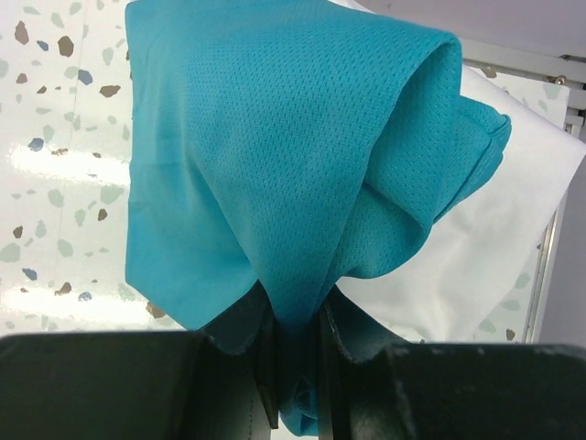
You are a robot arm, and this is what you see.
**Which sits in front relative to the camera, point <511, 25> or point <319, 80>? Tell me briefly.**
The nearer one is point <319, 80>.

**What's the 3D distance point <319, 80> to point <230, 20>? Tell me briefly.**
About 5.1 centimeters, straight-line.

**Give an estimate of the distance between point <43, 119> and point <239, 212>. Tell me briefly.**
About 34.1 centimeters, straight-line.

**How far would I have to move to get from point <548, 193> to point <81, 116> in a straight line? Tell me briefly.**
Estimated: 42.0 centimeters.

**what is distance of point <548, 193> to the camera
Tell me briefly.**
The camera is 27.8 centimeters from point <548, 193>.

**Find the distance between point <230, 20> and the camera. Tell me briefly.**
12.2 centimeters or so.

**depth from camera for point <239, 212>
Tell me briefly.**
It's about 11.1 centimeters away.

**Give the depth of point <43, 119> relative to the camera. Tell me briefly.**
Looks like 34.4 centimeters.

